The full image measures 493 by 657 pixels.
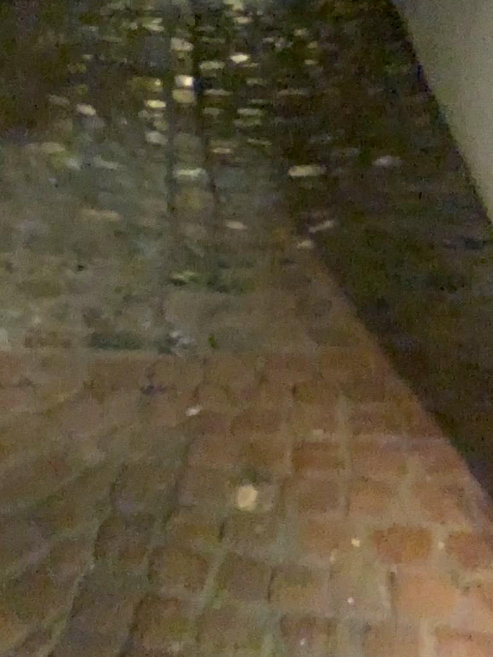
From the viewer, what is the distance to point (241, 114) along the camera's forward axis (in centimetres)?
320

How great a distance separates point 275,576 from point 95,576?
28 cm

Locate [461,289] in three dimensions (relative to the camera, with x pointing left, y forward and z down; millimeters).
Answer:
(-483, 2403, -87)

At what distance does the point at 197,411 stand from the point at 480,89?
4.34 ft

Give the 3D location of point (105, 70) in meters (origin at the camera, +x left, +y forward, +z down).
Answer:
(0.47, 3.43, -0.85)

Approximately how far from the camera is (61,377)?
2.03m

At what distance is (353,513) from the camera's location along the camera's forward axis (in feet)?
5.84

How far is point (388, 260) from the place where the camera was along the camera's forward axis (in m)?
2.51

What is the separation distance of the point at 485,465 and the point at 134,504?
2.08 feet

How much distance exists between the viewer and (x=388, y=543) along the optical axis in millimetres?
1724

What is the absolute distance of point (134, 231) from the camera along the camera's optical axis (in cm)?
255

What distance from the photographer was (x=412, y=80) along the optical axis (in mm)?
3516

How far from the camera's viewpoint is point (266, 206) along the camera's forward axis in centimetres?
272

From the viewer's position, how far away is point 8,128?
2960mm

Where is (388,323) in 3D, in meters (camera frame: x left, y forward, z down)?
(-0.31, 2.29, -0.01)
